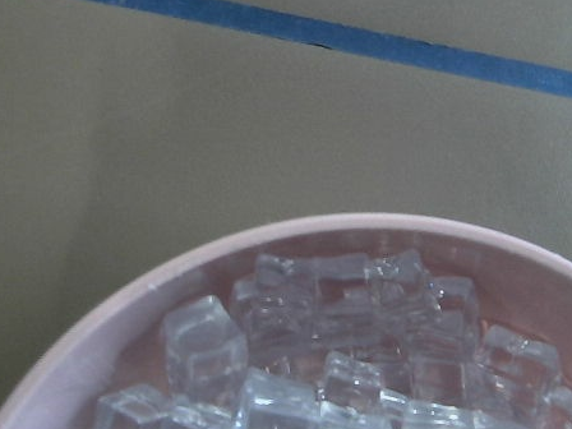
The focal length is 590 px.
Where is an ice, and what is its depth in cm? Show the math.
Location: (207, 351)
Endpoints: (200, 298), (212, 402)
Size in the image = √((212 − 200)² + (402 − 298)²) = 105 px
Actual size ≈ 3.2 cm
Distance = focal length × actual size ÷ size in the image = 590 × 3.2 ÷ 105 = 18.0 cm
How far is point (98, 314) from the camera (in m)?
0.13
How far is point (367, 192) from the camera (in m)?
0.23
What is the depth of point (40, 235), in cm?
22.8
